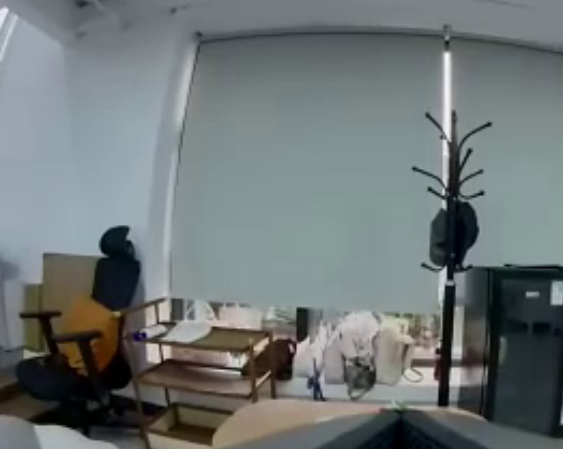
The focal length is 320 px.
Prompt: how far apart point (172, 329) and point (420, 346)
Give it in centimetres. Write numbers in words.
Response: One hundred forty-two centimetres.

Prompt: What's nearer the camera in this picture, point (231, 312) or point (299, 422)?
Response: Point (299, 422).

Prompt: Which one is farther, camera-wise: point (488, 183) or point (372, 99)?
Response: Point (372, 99).

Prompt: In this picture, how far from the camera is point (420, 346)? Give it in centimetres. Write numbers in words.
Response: One hundred seventy-nine centimetres.

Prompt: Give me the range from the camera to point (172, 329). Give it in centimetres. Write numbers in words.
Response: One hundred sixty-nine centimetres.

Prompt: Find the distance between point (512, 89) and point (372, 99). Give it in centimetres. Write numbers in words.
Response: Ninety-five centimetres.

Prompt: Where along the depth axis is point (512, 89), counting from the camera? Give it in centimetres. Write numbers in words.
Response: One hundred sixty-nine centimetres.

